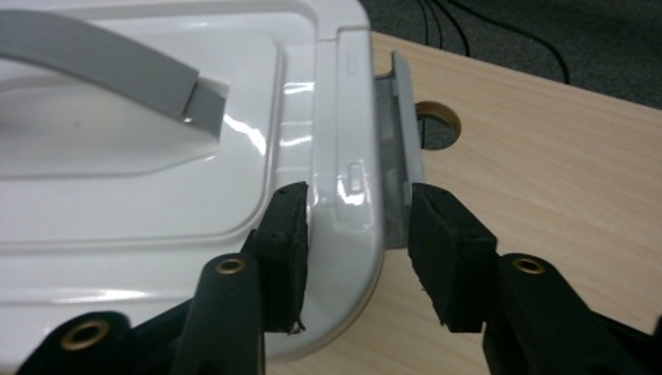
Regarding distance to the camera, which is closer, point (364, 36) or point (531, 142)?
point (364, 36)

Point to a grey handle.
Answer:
[100,60]

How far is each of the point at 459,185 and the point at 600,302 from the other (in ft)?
0.37

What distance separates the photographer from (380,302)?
225mm

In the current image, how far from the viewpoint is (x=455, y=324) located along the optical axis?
75 millimetres

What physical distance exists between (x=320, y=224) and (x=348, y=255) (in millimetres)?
15

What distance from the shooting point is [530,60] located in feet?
3.68

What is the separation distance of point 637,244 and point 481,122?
0.14 m

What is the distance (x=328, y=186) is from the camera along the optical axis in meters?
0.12

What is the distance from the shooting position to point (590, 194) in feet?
0.81

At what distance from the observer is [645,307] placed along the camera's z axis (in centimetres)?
21.2

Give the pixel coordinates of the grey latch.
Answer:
(398, 141)

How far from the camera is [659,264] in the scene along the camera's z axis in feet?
0.73

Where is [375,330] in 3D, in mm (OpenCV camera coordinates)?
(29, 92, 218)

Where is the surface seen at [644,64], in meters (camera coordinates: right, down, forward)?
(1.006, -0.392, 1.084)

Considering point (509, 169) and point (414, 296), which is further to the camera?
point (509, 169)

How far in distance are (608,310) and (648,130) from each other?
15.4 cm

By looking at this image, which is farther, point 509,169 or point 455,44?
point 455,44

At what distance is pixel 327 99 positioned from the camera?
0.494 ft
